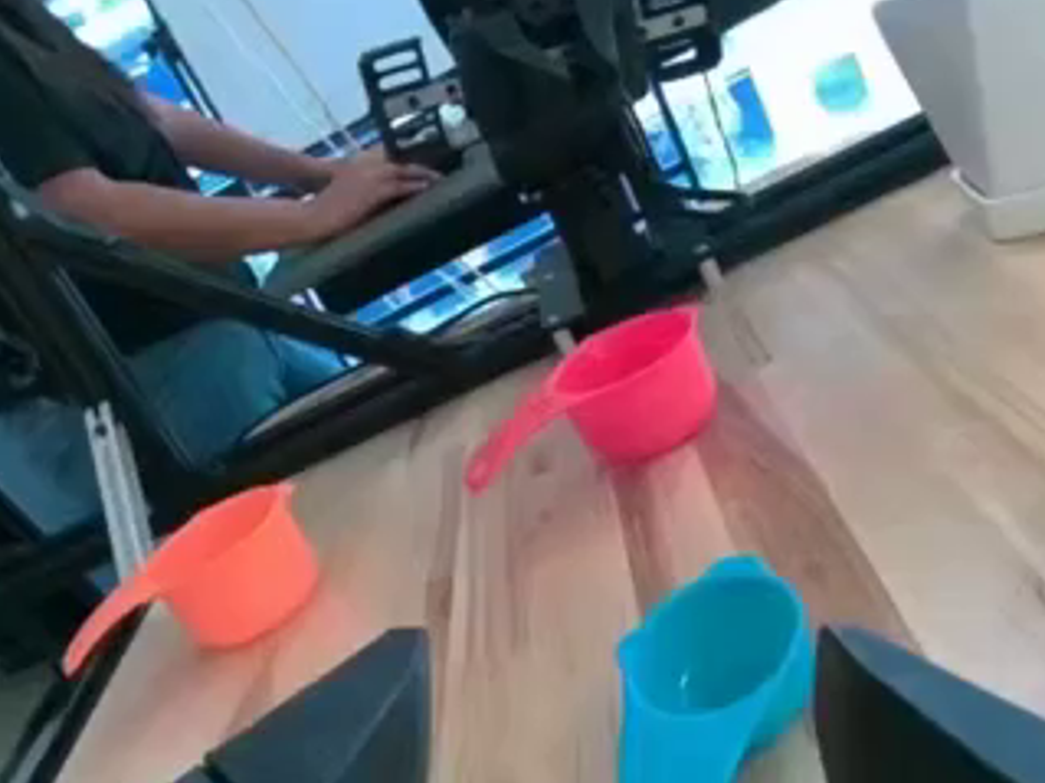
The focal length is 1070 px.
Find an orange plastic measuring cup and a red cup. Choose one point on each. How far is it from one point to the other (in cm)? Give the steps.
Orange plastic measuring cup: at (227, 571), depth ≈ 54.4 cm
Red cup: at (633, 384), depth ≈ 49.8 cm
Gap across the image ≈ 22.3 cm
Depth gap = 54.4 - 49.8 = 4.6 cm
Distance = √(gap across the image² + depth gap²) = √(22.3² + 4.6²) = 22.8 cm
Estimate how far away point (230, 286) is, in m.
0.738
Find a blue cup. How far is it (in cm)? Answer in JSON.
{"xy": [715, 660], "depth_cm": 35.1}
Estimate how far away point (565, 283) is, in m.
0.757
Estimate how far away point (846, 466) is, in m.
0.443
